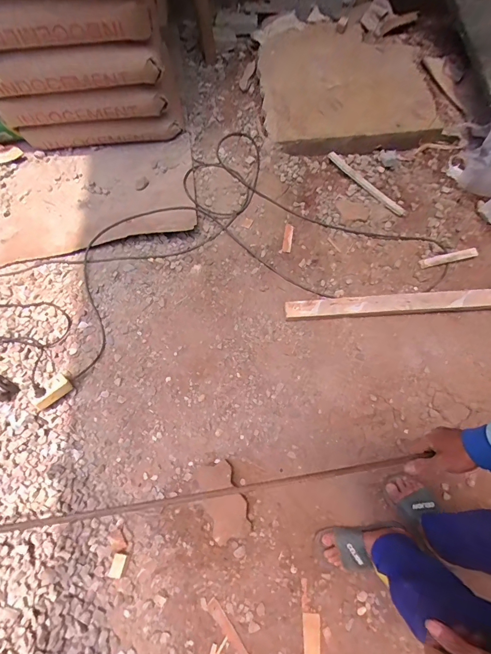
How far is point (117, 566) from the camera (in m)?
1.05
